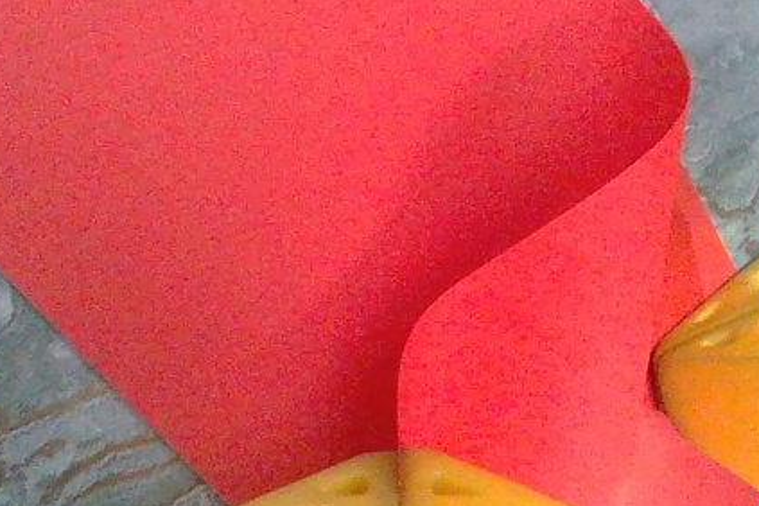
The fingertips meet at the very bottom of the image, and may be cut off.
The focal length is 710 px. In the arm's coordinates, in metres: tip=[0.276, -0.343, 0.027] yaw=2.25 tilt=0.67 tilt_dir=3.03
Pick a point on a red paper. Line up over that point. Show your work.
Red paper: at (271, 81)
Where the gripper would land: (359, 468)
Gap right in the picture: about -0.014 m
Gap up in the picture: about 0.055 m
Picture right, in the arm's axes = (cos(yaw), sin(yaw)) = (cos(2.25), sin(2.25)) = (-0.628, 0.778)
Picture up, in the arm's axes = (-sin(yaw), cos(yaw)) = (-0.778, -0.628)
Move = gap right * picture right + gap up * picture up = -0.014 * (-0.628, 0.778) + 0.055 * (-0.778, -0.628) = (-0.034, -0.045) m
New position = tip + move = (0.276, -0.343) + (-0.034, -0.045) = (0.242, -0.388) m
Length of the move = sqrt((-0.034)^2 + (-0.045)^2) = 0.056 m
Lined up before the move (within 0.02 m)? 0.056 >= 0.02, so no
